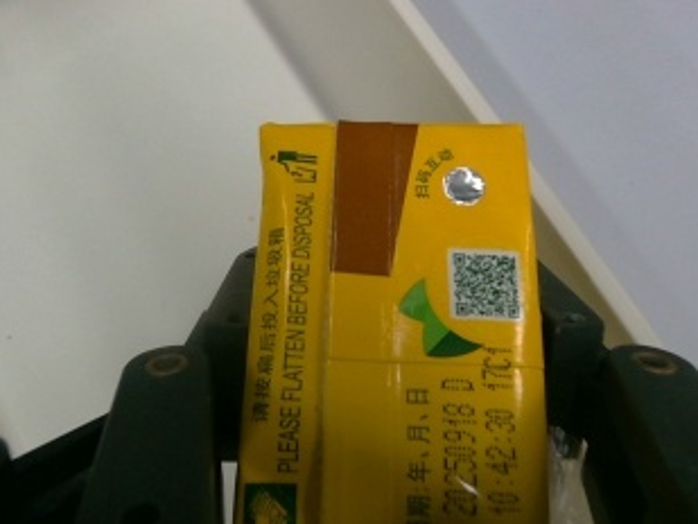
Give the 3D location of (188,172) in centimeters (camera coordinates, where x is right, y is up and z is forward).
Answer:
(-6.6, 3.7, 20.3)

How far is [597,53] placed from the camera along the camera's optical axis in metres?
0.202

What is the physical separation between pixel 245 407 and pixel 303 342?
1.3 cm

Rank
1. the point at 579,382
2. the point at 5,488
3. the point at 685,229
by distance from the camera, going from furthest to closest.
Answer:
1. the point at 685,229
2. the point at 579,382
3. the point at 5,488

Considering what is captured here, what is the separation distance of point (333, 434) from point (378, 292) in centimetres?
2.2

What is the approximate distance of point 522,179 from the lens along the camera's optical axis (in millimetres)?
78

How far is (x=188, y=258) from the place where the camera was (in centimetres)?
19.6

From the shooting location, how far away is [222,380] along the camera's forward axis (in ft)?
0.254

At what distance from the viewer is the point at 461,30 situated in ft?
0.685

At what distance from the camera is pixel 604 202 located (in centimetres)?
19.1

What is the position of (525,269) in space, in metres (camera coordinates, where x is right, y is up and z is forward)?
(0.027, -0.001, 0.075)

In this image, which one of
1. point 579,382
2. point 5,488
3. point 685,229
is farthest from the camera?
point 685,229

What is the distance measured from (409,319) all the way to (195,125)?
0.545ft

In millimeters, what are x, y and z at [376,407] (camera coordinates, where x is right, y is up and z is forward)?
(4, -21, 70)

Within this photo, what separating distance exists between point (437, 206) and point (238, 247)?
0.131m

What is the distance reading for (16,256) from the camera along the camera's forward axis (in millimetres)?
202

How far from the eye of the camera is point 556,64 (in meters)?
0.203

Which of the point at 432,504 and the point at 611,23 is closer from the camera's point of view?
the point at 432,504

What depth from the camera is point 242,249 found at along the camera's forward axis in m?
0.195

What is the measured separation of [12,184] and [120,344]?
8.6 centimetres

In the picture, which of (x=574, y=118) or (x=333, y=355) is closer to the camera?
(x=333, y=355)

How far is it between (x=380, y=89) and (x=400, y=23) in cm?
2.7

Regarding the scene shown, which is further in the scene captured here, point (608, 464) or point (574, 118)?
point (574, 118)
